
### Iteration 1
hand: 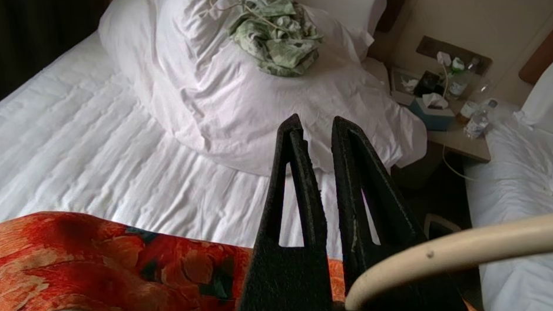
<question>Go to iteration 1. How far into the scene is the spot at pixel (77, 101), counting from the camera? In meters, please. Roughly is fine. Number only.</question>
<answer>1.17</answer>

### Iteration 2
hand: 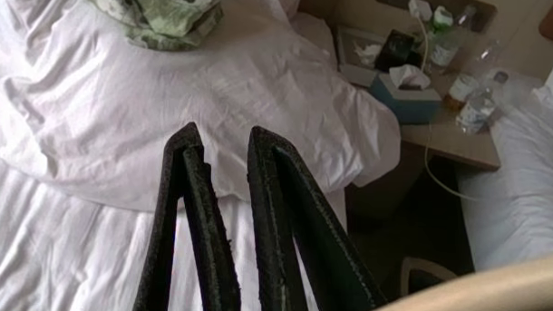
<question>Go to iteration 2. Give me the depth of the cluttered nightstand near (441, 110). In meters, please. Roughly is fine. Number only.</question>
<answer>1.78</answer>
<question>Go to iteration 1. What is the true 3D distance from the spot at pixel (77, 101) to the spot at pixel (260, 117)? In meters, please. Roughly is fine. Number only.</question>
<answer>0.57</answer>
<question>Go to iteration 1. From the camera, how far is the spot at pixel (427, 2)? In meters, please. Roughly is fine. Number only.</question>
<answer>1.59</answer>
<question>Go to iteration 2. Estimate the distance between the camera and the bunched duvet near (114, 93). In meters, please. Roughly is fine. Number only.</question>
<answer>0.97</answer>
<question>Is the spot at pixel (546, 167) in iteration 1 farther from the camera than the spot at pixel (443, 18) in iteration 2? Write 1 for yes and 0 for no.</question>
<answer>0</answer>
